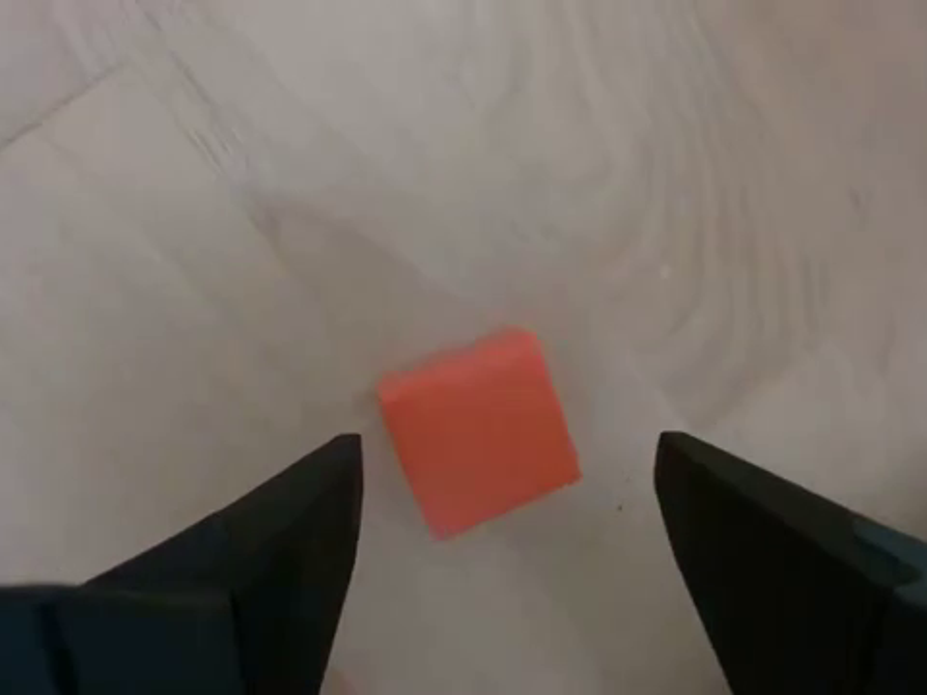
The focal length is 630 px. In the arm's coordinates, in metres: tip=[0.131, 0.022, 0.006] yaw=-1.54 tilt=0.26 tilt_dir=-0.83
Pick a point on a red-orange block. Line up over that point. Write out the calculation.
Red-orange block: at (472, 406)
Going straight down, the gripper lands at: (498, 445)
Error right in the image ≈ -0.005 m
Error up in the image ≈ 0.007 m
Image right, in the arm's axes = (cos(yaw), sin(yaw)) = (cos(-1.54), sin(-1.54)) = (0.031, -1.000)
Image up, in the arm's axes = (-sin(yaw), cos(yaw)) = (1.000, 0.031)
Move = error right * image right + error up * image up = -0.005 * (0.031, -1.000) + 0.007 * (1.000, 0.031) = (0.007, 0.005) m
Target = tip + move = (0.131, 0.022) + (0.007, 0.005) = (0.138, 0.027) m
Distance to move = sqrt(0.007^2 + 0.005^2) = 0.009 m
Lined up to begin with (within 0.02 m)? 0.009 < 0.02, so yes
